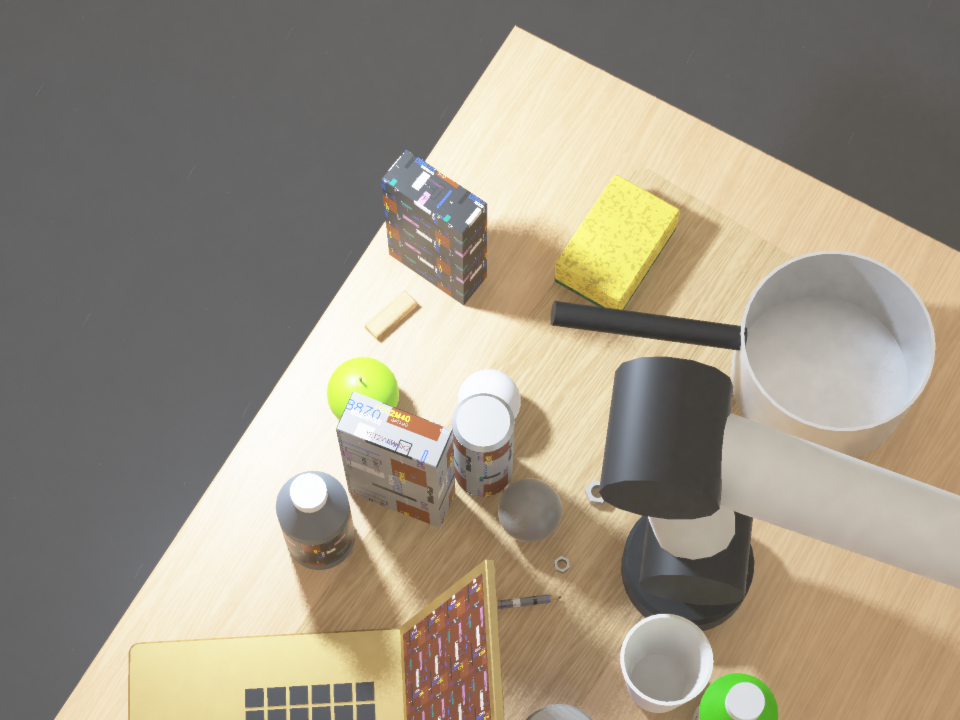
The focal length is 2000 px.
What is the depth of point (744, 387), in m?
1.772
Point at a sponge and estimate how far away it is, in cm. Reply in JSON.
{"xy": [616, 244], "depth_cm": 183.8}
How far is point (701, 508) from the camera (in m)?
1.438
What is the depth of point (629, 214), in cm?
184.9
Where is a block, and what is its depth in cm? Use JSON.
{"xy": [390, 315], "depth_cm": 184.5}
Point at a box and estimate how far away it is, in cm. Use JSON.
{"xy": [435, 227], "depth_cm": 173.9}
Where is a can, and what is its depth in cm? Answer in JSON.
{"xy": [483, 444], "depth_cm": 166.8}
